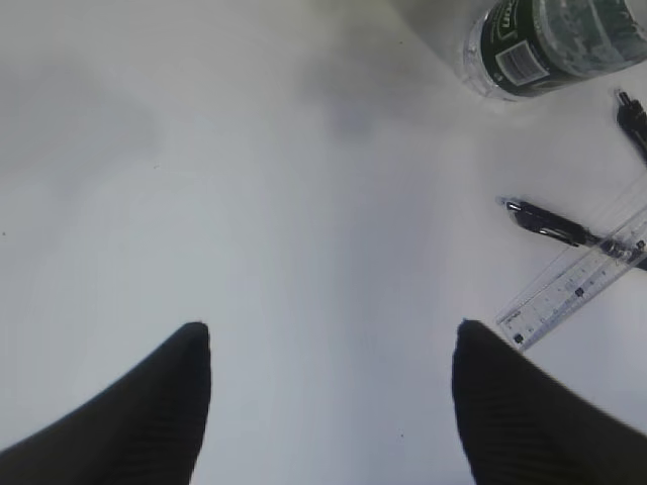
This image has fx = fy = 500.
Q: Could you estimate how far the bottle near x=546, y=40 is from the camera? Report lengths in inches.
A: About 9.2 in.
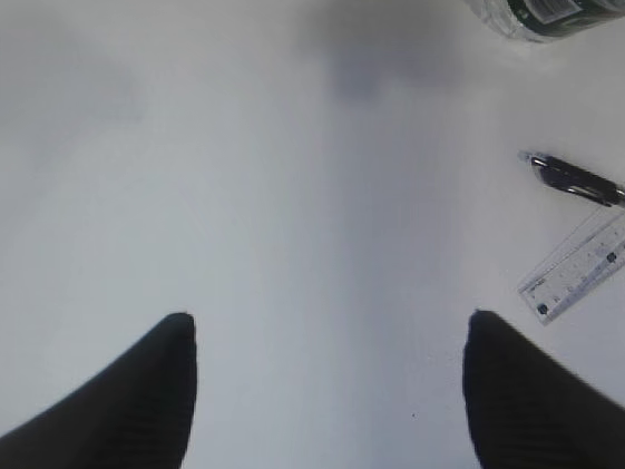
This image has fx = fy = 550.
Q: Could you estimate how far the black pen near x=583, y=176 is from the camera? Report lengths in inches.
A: About 12.4 in.
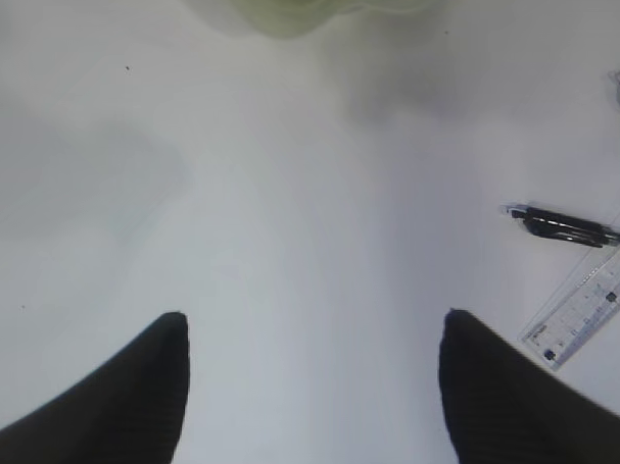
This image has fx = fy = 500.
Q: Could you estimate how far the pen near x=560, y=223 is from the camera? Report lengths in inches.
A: About 11.9 in.
